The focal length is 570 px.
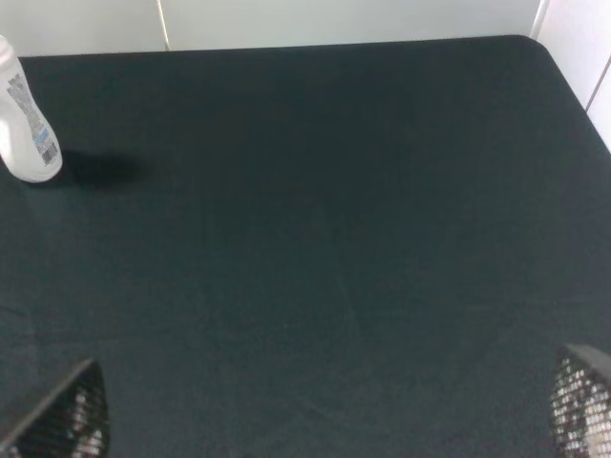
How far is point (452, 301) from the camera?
0.43 metres

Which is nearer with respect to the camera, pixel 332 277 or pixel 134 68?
pixel 332 277

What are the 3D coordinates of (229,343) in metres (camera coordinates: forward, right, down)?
(0.407, -0.052, 0.078)

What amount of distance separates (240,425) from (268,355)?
0.05 metres

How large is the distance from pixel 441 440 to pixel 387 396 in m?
0.04

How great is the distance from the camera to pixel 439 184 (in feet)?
1.68

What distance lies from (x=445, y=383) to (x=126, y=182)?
0.31m

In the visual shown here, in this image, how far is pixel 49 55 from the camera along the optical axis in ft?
2.04

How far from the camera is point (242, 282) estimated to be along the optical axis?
440 mm

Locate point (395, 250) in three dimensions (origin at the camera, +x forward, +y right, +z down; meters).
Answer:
(0.463, 0.074, 0.014)

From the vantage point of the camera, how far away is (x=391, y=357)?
1.319ft

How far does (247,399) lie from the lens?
381mm

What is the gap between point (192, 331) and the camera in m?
0.41

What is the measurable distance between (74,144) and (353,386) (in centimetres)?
33.9

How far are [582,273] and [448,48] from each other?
1.036ft

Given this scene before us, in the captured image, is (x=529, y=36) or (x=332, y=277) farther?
(x=529, y=36)

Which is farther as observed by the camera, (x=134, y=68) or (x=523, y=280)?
(x=134, y=68)

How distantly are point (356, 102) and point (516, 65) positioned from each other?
0.633ft

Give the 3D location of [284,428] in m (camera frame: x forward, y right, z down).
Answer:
(0.369, -0.012, 0.125)

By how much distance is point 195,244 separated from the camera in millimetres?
463

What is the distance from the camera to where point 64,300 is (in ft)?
1.40
